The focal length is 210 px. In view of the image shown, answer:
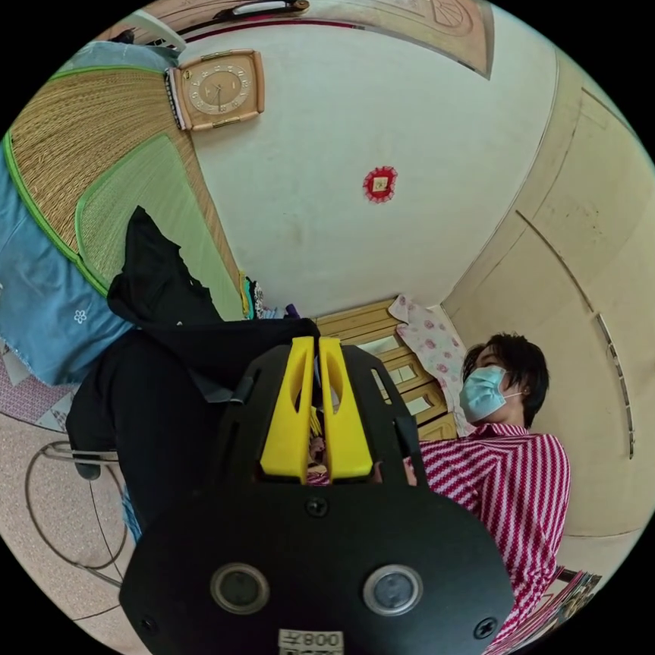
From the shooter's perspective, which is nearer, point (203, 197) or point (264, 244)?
point (203, 197)

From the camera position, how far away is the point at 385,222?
1.649 m

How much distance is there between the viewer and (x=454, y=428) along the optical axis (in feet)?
6.128

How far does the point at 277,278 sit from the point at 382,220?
101.6cm

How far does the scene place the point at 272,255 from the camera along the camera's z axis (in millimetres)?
1591

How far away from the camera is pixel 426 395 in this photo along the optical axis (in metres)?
2.074

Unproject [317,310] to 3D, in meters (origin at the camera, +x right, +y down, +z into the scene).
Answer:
(-0.110, -0.197, 2.394)

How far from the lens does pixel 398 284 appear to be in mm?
2478

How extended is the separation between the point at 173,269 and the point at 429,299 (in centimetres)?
325.0

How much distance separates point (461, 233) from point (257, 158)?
214.1cm

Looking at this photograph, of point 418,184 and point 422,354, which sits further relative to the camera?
point 422,354

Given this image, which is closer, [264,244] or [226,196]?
[226,196]

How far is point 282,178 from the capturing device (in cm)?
112.1

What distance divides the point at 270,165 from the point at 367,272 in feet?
4.506

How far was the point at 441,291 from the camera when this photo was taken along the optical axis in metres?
2.979

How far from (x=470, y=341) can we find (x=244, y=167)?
3382 millimetres

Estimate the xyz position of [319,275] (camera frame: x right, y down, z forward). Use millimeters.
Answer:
(-68, -486, 1955)

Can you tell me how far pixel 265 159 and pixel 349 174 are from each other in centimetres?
54.9

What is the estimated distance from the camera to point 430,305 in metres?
3.264

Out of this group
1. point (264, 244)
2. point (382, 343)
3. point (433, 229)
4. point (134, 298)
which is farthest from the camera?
point (382, 343)

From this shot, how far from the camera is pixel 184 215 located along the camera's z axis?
2.145 feet

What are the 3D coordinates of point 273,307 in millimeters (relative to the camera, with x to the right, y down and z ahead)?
(-539, -203, 2107)

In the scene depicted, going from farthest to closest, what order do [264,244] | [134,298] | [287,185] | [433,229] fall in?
[433,229], [264,244], [287,185], [134,298]
